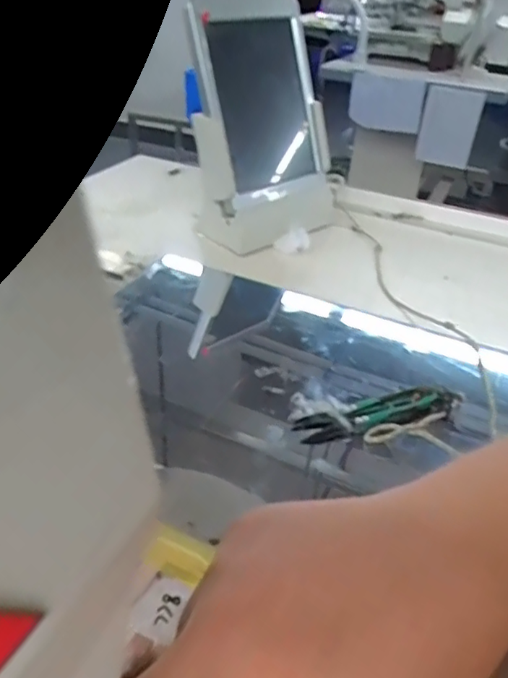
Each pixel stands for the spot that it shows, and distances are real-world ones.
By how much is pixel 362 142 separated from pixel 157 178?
84.02 inches

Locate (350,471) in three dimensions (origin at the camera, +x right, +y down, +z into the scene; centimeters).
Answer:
(6.1, 8.4, 35.3)

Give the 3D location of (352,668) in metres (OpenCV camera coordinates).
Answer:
(0.028, 0.095, 0.161)

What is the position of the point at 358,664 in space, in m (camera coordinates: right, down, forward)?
(0.030, 0.094, 0.162)

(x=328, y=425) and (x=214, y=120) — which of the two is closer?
(x=328, y=425)

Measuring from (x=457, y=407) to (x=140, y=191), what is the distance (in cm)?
53.8

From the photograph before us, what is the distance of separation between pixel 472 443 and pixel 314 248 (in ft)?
1.11

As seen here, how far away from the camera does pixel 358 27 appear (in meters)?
2.37

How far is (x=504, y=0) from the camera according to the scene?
2293mm

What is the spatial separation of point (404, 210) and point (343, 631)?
642 mm

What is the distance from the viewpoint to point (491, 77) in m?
2.44

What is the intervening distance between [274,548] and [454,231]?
0.60 m

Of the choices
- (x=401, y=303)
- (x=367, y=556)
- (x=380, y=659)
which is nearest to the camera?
(x=380, y=659)

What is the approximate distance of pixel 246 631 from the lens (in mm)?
169

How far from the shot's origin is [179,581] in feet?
0.93

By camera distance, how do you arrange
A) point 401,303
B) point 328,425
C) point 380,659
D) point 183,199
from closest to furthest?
1. point 380,659
2. point 328,425
3. point 401,303
4. point 183,199

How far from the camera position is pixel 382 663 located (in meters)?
0.16

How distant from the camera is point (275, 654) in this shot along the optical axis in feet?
0.54

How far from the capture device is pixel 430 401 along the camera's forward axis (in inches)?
15.73

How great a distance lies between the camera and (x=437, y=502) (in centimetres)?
21.1

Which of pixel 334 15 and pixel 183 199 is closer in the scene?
pixel 183 199

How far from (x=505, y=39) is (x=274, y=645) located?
278.3 centimetres

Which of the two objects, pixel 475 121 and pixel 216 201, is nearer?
pixel 216 201
